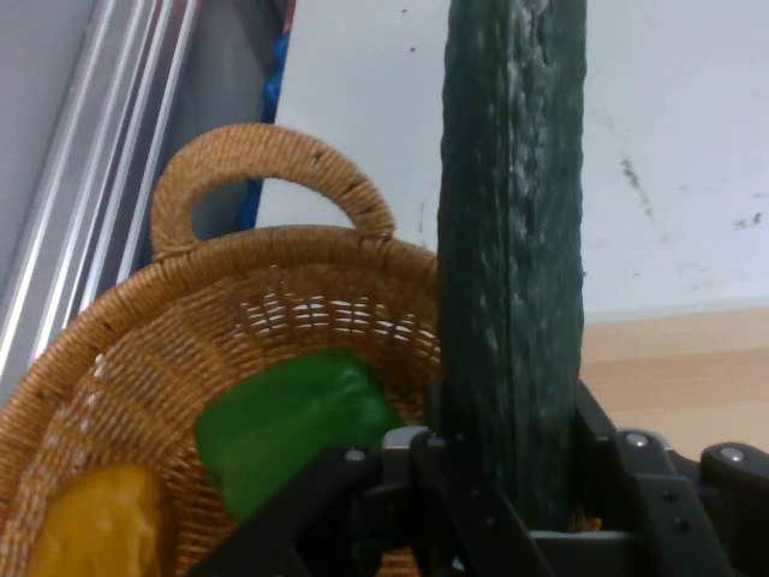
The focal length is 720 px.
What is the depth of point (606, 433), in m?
0.143
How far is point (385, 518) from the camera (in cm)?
13.4
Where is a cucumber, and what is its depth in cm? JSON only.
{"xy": [510, 266], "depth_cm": 14.4}
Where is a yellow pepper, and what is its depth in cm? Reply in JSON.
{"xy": [101, 530], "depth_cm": 29.8}
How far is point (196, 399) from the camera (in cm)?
36.0
